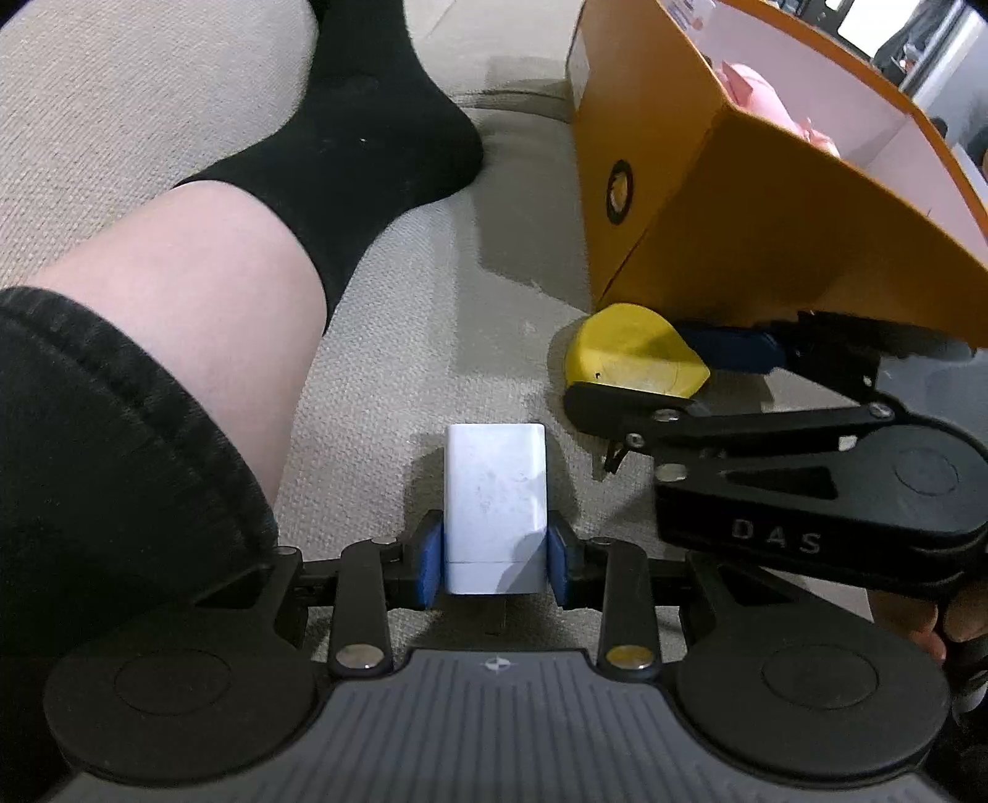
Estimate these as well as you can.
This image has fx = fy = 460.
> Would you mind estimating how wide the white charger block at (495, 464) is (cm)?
The white charger block at (495, 464): about 2.9 cm.
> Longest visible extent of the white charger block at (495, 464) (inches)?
Around 2.0 in long.
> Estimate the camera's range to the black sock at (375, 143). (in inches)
Approximately 7.2 in.
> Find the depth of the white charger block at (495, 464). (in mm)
Roughly 135 mm from the viewpoint.
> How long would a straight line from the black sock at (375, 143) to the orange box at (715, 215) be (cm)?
About 15.1 cm apart.
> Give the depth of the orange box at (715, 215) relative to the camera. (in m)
That's 0.136 m.
